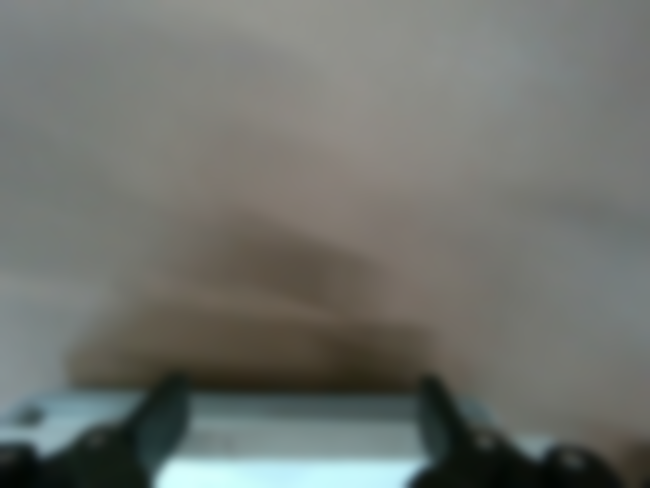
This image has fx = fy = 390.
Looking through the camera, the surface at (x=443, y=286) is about two hundred eleven millimetres away.
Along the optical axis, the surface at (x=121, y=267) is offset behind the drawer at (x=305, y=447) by twenty-nine millimetres.
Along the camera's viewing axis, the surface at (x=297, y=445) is one hundred eighty-two millimetres out.
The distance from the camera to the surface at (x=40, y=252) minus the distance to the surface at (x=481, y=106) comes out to thirty-five millimetres.
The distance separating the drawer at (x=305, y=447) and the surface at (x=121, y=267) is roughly one hundred thirty-three millimetres.
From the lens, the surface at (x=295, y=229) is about one hundred ninety-nine millimetres away.
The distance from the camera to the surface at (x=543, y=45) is one hundred sixty-three millimetres.
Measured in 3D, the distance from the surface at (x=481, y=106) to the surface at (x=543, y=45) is thirty-three millimetres.
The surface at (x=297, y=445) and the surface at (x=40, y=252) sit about one hundred sixty-eight millimetres from each other.
